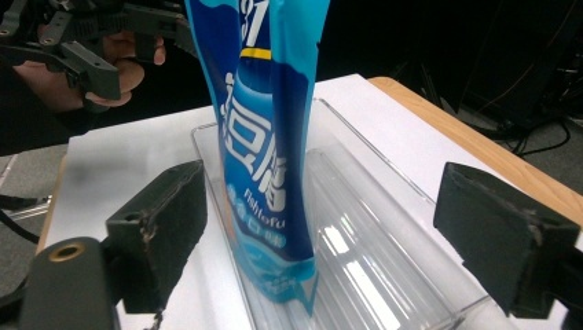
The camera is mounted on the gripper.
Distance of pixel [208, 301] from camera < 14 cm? No
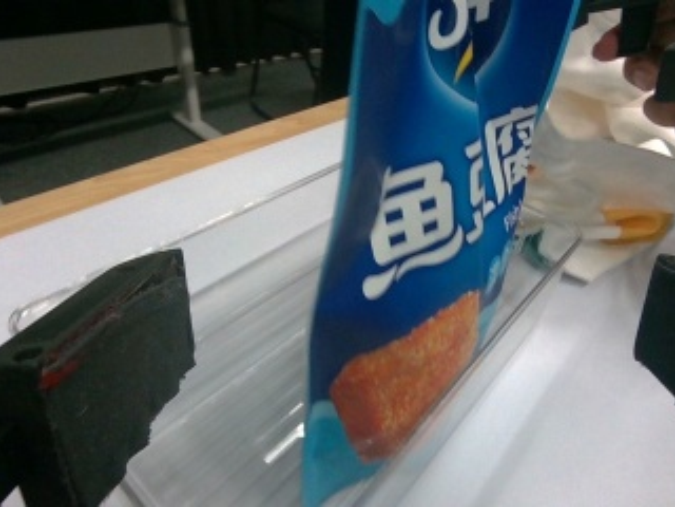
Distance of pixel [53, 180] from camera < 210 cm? Yes
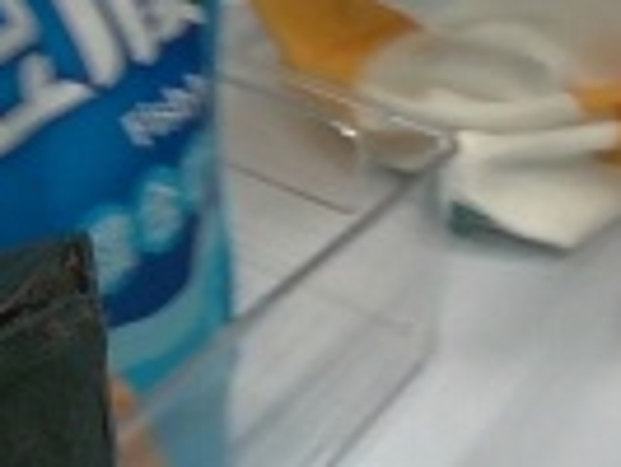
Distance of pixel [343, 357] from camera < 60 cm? Yes
